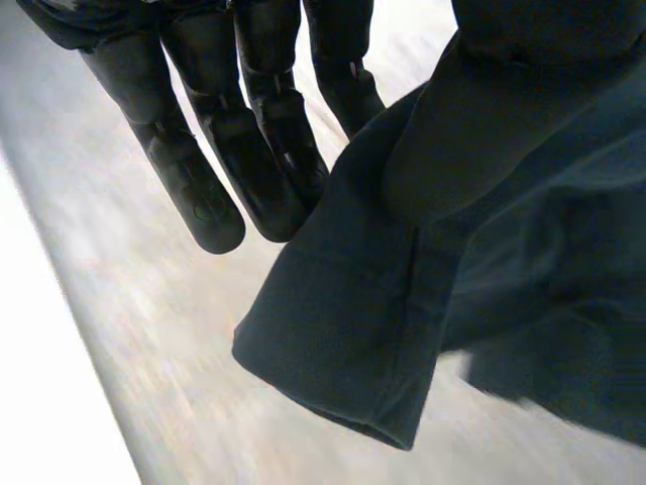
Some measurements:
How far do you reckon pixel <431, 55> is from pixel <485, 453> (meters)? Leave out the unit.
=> 0.652
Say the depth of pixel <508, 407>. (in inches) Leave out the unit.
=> 20.4
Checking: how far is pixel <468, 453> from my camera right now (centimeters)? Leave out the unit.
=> 50.9
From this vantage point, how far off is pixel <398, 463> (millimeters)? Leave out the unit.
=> 519
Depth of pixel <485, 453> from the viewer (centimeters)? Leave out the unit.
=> 50.6
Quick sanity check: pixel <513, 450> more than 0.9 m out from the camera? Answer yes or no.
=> No
